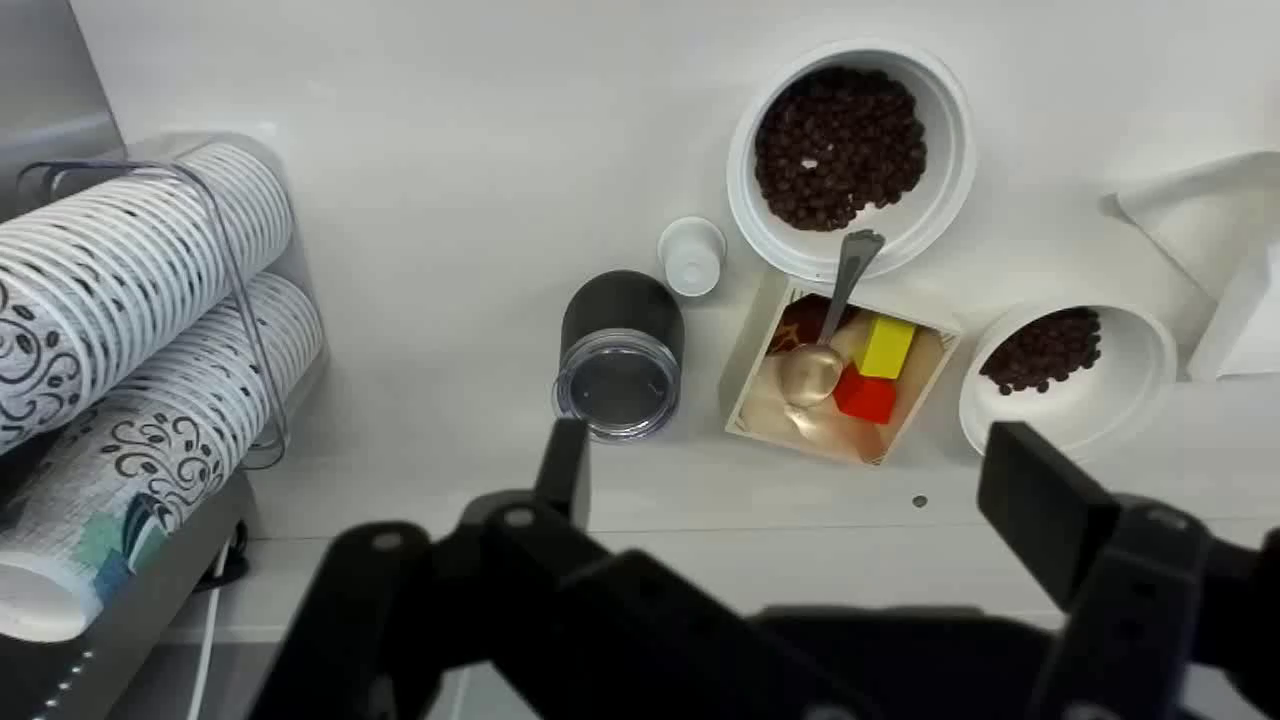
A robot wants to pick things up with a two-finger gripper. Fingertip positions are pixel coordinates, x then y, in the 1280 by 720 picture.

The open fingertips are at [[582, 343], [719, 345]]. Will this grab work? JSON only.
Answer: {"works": false, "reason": "finger_hits_object"}

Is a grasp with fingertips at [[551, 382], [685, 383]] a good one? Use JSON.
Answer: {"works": true}

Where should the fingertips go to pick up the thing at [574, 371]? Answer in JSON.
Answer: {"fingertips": [[551, 363], [686, 371]]}

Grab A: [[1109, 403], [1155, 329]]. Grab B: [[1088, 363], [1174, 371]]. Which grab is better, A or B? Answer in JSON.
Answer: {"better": "B", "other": "too_narrow"}

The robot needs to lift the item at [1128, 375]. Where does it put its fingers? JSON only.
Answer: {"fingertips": [[1086, 346], [1163, 278]]}

